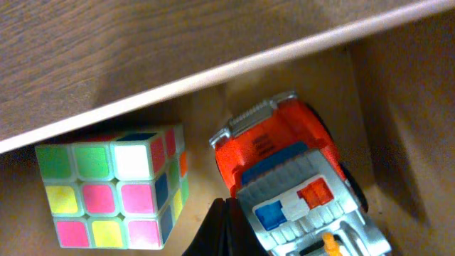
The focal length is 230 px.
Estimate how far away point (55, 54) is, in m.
0.158
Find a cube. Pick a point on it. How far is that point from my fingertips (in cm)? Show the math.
Where the fingertips would meet: at (226, 210), depth ≈ 9.5 cm
Cube: at (138, 148), depth ≈ 10.2 cm
Forward = object depth − fingertip depth = 10.2 − 9.5 = 0.7 cm
Right of the fingertips ≈ -3.9 cm
Down from the fingertips ≈ -2.5 cm
Distance = √(forward² + right² + down²) = √(0.7² + (-3.9)² + (-2.5)²) = 4.7 cm
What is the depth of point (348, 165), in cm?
15.5
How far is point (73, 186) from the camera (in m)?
0.109
